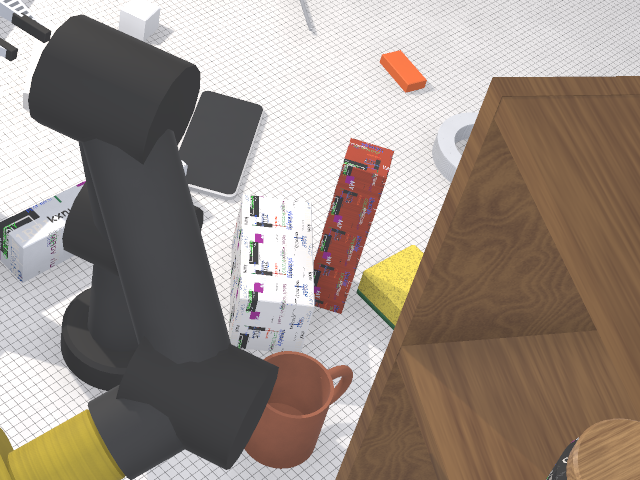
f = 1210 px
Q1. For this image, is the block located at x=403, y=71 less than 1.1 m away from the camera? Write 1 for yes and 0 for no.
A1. 0

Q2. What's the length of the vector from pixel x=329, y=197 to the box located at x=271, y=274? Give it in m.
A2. Around 0.21 m.

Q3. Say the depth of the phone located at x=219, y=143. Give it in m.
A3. 1.32 m from the camera.

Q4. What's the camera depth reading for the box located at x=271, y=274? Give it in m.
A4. The box located at x=271, y=274 sits about 1.12 m away.

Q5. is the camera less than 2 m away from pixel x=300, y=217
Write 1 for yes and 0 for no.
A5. 1

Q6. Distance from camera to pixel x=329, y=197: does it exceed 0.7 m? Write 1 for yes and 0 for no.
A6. 1

